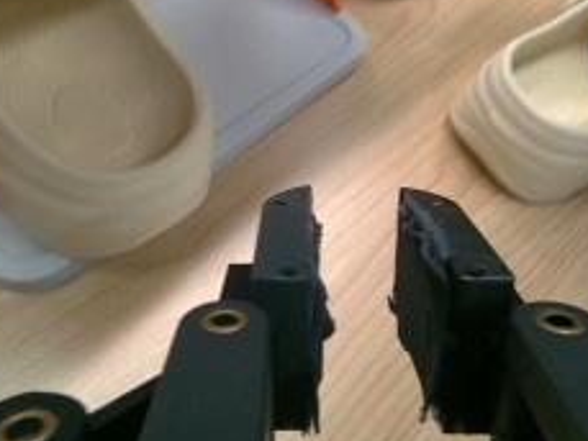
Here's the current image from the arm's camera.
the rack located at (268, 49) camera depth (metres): 0.311
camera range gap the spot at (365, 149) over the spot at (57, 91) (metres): 0.076
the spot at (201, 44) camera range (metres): 0.303
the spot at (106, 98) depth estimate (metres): 0.230
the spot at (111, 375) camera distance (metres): 0.215
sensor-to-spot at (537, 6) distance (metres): 0.413
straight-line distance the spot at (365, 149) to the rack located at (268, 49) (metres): 0.078
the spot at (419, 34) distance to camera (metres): 0.364
